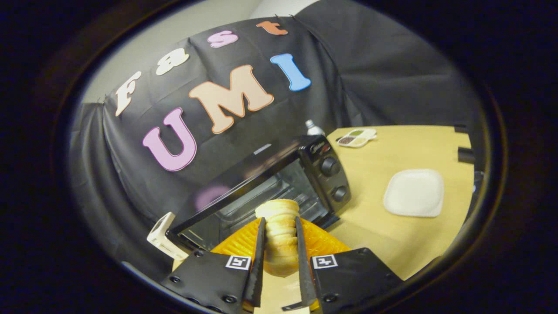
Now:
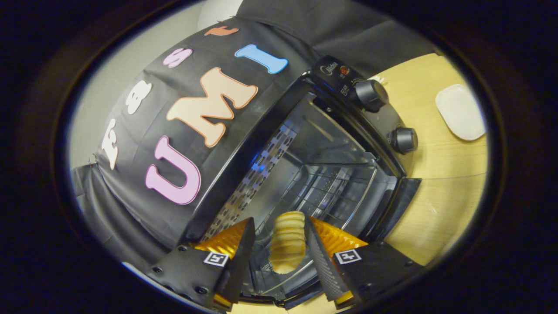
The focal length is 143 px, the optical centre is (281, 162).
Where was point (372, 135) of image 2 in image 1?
[319, 187]
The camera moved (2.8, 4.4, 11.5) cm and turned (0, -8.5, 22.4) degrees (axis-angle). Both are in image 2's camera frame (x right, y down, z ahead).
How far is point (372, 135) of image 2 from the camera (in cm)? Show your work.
In image 1: (319, 187)
Lens distortion: too large to triangulate
Depth: about 11.4 cm
